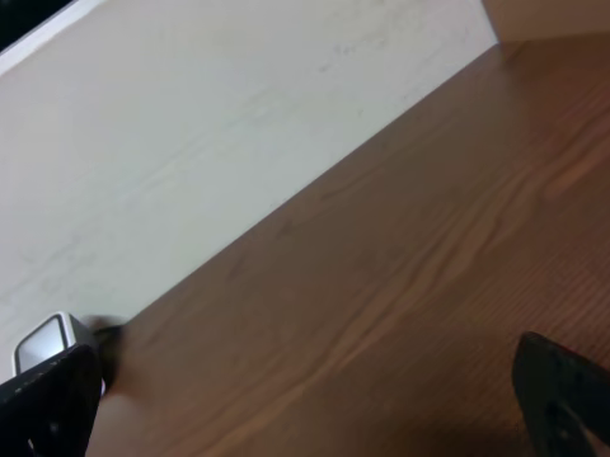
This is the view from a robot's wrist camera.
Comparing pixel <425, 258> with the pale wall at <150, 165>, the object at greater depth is the pale wall at <150, 165>.
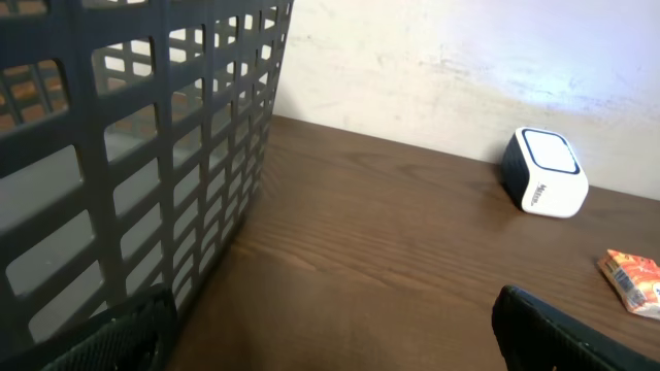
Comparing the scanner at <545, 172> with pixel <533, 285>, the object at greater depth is the scanner at <545, 172>.
